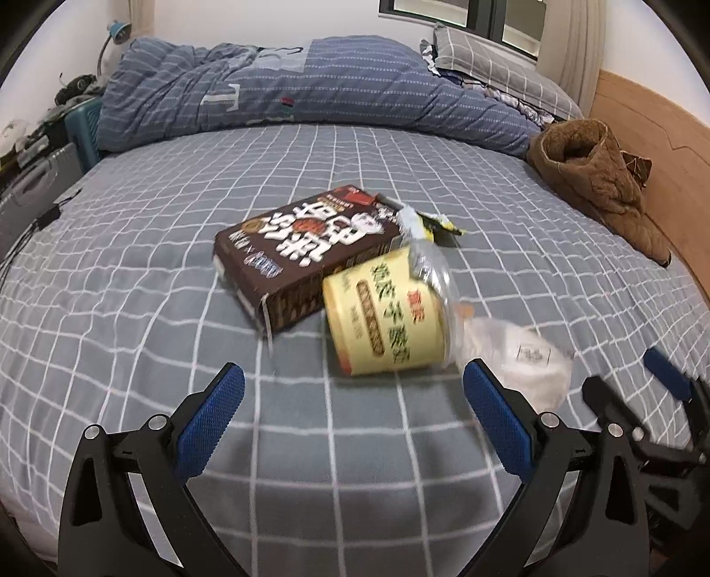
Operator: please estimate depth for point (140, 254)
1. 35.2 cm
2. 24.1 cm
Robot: 2.
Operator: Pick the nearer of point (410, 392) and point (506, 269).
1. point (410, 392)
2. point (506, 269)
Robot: 1.
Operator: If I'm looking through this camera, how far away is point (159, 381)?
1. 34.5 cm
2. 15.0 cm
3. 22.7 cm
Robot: 2.
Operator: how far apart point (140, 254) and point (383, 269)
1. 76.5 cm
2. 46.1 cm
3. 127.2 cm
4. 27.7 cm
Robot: 4.
